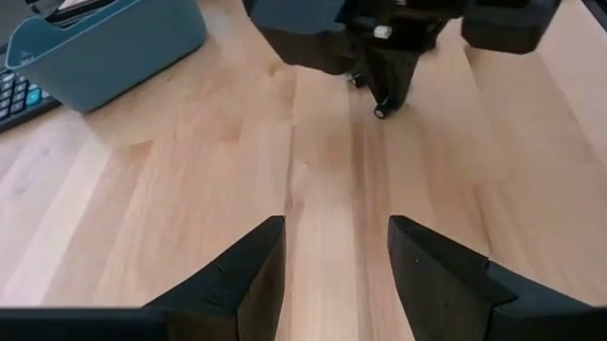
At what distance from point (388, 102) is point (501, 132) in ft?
0.256

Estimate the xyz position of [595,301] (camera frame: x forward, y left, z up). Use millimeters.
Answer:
(168, -135, -61)

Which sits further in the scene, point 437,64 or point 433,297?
point 437,64

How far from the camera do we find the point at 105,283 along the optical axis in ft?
0.866

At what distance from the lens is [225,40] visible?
428 millimetres

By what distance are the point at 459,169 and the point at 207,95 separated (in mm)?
251

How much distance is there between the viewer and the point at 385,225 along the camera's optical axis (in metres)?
0.225

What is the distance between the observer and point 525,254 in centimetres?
18.9

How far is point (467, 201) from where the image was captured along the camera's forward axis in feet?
0.714

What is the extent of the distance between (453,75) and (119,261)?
289mm

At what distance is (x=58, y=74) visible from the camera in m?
0.373

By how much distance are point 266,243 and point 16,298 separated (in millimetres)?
300

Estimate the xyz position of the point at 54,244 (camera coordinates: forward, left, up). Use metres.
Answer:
(0.307, 0.208, -0.062)

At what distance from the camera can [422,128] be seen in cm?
26.1

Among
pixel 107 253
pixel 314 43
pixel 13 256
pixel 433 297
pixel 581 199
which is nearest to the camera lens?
pixel 433 297

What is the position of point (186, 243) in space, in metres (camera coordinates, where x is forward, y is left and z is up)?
(0.264, 0.083, -0.052)

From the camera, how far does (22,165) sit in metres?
0.401

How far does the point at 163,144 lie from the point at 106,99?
12.9 centimetres

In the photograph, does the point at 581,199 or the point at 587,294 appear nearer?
the point at 587,294

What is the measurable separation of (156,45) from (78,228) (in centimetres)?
20.9

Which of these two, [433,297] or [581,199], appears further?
[581,199]

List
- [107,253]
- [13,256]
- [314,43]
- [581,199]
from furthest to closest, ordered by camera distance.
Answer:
1. [13,256]
2. [107,253]
3. [581,199]
4. [314,43]

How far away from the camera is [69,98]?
396 millimetres
